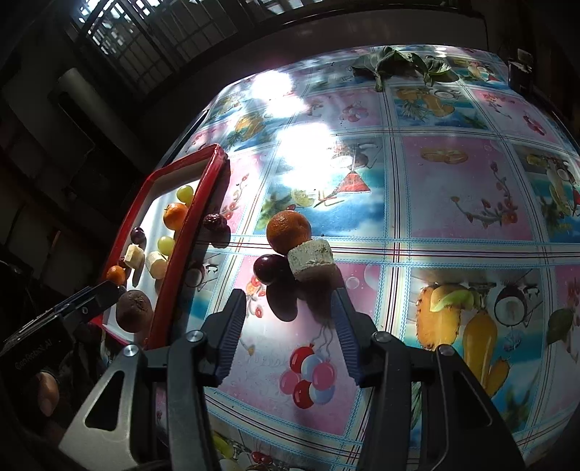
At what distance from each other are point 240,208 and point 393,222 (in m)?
0.161

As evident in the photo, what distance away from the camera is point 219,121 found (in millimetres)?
437

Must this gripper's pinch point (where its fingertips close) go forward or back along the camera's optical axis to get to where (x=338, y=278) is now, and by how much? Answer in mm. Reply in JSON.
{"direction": "forward", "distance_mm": 31}

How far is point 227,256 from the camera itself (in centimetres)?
21.6

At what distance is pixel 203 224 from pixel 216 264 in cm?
5.0

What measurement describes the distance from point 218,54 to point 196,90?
12.45 inches

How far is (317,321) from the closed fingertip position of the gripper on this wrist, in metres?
0.037

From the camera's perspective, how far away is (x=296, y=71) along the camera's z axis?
1.338 feet

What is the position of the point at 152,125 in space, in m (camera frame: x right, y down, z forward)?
(-1.152, -0.970, 1.462)

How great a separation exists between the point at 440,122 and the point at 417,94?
8.1cm

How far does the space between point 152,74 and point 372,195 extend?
2.121 metres

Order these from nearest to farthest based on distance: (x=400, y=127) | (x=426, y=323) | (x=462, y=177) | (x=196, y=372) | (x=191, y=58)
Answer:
(x=196, y=372)
(x=426, y=323)
(x=462, y=177)
(x=400, y=127)
(x=191, y=58)

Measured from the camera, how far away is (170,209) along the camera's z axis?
0.823 feet

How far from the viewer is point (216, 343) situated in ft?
0.245

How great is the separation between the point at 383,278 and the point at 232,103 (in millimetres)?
528

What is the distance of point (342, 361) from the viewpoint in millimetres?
128

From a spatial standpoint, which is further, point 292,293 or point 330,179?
point 330,179

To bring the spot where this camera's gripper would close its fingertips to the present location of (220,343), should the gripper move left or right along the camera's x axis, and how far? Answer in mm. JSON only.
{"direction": "left", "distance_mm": 26}

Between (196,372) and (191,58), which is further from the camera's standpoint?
(191,58)

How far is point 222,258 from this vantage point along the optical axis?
217mm

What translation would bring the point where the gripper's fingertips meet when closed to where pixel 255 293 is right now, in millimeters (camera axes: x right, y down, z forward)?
(-28, 9, 52)

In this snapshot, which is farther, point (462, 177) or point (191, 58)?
point (191, 58)

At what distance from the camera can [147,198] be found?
1.215ft

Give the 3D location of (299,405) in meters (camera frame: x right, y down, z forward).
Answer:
(0.008, 0.114, 0.121)

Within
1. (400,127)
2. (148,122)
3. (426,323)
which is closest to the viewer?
(426,323)

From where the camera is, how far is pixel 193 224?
0.242 m

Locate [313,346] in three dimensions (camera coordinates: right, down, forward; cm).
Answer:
(1.8, 7.5, 14.2)
